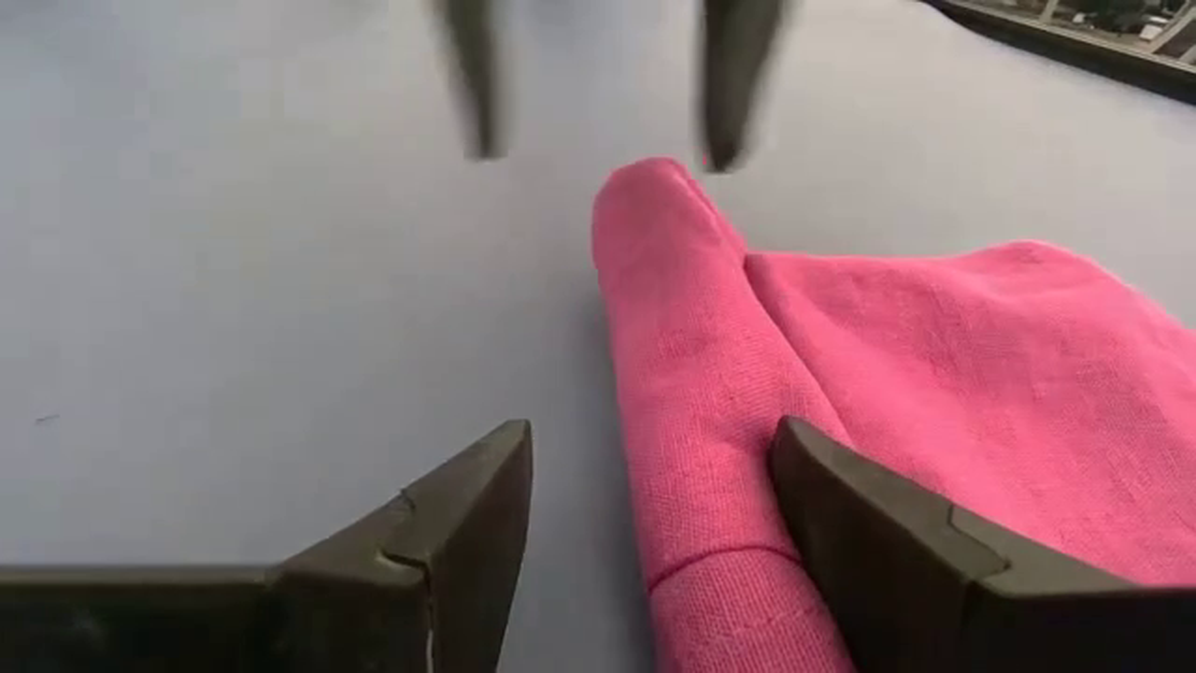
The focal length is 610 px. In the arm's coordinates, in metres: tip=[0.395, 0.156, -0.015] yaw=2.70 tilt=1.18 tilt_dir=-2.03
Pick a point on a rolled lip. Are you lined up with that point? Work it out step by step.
Rolled lip: pixel (701, 412)
Where the gripper would land if it went straight down: (659, 441)
Gap right in the picture ≈ 0.008 m
Gap up in the picture ≈ 0.003 m
Picture right, in the arm's axes = (cos(yaw), sin(yaw)) = (cos(2.70), sin(2.70)) = (-0.904, 0.427)
Picture up, in the arm's axes = (-sin(yaw), cos(yaw)) = (-0.427, -0.904)
Move = gap right · picture right + gap up · picture up = 0.008 · (-0.904, 0.427) + 0.003 · (-0.427, -0.904) = (-0.009, 0.001) m
Target = tip + move = (0.395, 0.156) + (-0.009, 0.001) = (0.386, 0.157) m
Length of the move = √((-0.009)² + 0.001²) = 0.009 m
Lined up (within 0.02 m)? 0.009 < 0.02, so yes
